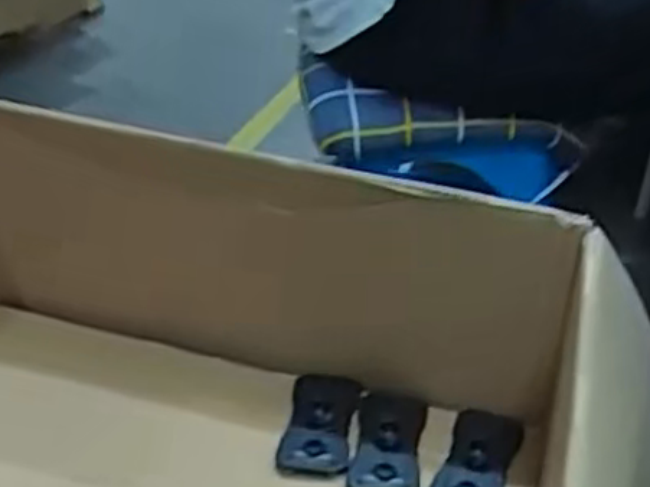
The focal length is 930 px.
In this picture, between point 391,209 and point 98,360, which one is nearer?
point 391,209

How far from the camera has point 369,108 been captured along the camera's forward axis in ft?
3.506

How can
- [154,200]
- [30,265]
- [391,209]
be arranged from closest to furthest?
1. [391,209]
2. [154,200]
3. [30,265]

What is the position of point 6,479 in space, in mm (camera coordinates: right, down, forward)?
(-256, 190, 781)

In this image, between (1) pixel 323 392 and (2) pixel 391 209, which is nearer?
(2) pixel 391 209

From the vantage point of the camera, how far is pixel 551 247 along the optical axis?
708 mm

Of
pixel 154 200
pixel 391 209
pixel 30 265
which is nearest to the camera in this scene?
pixel 391 209

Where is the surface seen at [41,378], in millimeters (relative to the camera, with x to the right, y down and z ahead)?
(-254, 121, 865)

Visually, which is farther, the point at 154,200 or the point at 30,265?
the point at 30,265

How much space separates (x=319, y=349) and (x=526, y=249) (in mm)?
248

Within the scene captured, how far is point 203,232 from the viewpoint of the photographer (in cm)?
82.3

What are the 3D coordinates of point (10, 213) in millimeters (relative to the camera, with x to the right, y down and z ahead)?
(-281, -27, 866)

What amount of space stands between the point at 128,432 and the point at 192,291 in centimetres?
13.8

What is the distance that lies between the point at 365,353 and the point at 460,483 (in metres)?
0.159

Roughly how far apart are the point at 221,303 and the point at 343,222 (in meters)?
0.169

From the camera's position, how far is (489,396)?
0.853 m

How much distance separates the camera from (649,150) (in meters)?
1.540

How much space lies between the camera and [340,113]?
3.579ft

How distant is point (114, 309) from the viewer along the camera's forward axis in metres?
0.915

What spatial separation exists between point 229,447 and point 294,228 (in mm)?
195

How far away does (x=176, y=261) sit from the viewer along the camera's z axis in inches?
33.69

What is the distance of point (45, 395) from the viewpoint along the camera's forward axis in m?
0.849

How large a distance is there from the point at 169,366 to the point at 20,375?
0.425ft
